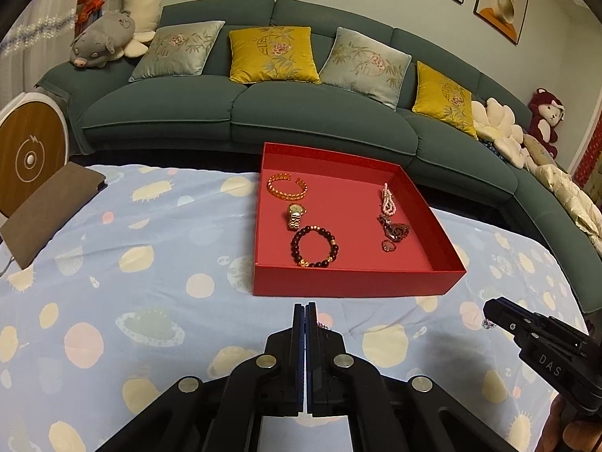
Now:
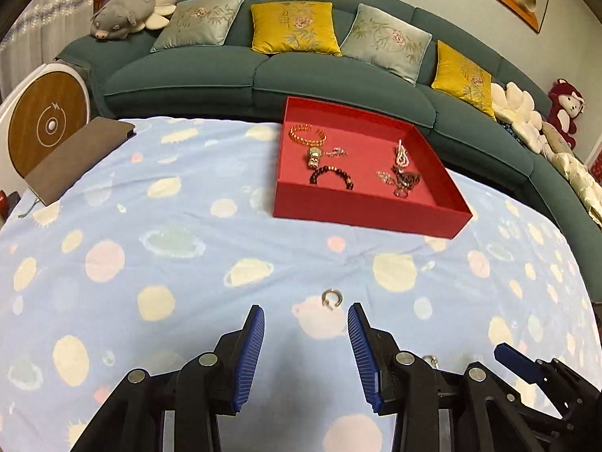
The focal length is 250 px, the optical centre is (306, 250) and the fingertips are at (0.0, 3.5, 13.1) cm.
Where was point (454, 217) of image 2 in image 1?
[447, 276]
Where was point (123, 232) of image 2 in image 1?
[98, 311]
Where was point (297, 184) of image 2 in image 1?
[278, 266]
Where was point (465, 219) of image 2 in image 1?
[458, 275]
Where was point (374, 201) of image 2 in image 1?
[362, 275]
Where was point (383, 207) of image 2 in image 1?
[372, 279]
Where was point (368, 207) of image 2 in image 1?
[356, 281]
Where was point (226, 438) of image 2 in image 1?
out of view
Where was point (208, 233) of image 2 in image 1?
[186, 317]
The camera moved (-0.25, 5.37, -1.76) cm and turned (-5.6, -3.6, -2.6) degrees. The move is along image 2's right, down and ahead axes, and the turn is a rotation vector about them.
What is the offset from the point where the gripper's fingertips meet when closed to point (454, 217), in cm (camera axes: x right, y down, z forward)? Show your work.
Match in image 1: (447, 276)
Lens distortion: too large to triangulate
Depth by eye ≈ 26.2 cm
Right of the camera ≈ 17.8 cm
Down from the camera ≈ -4.0 cm
Offset = (right, down, depth) − fingertips = (17.8, -4.0, 26.2) − (0.0, 3.5, 13.1) = (17.8, -7.5, 13.1) cm
Would the fingertips close on that exact spot? no
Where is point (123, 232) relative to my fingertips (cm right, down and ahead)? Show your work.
Match in image 1: (98, 311)
Lens distortion: too large to triangulate
Depth by eye ≈ 21.5 cm
Right of the camera ≈ -19.8 cm
Down from the camera ≈ -2.0 cm
Offset = (right, down, depth) − fingertips = (-19.8, -2.0, 21.5) − (0.0, 3.5, 13.1) = (-19.8, -5.5, 8.4) cm
Would the fingertips close on that exact spot? no
